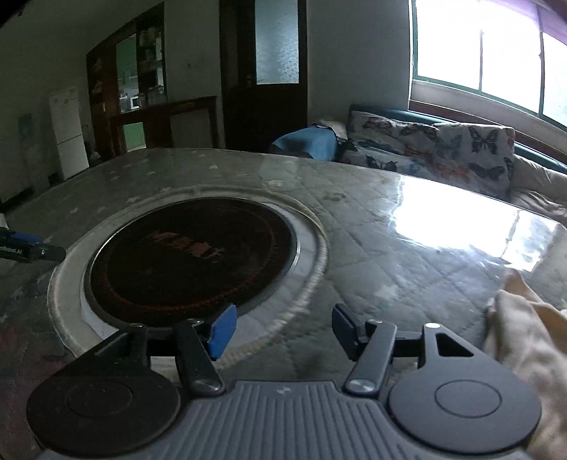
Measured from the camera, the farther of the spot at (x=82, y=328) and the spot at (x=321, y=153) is the spot at (x=321, y=153).
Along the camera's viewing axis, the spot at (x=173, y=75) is 2.26 m out.
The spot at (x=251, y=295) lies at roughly 0.21 m from the camera.
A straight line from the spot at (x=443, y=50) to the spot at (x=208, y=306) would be 2.81 m long.
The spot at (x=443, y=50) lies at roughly 1.61 m from the camera.
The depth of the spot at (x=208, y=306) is 0.20 m.
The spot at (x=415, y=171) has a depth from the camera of 1.37 m.
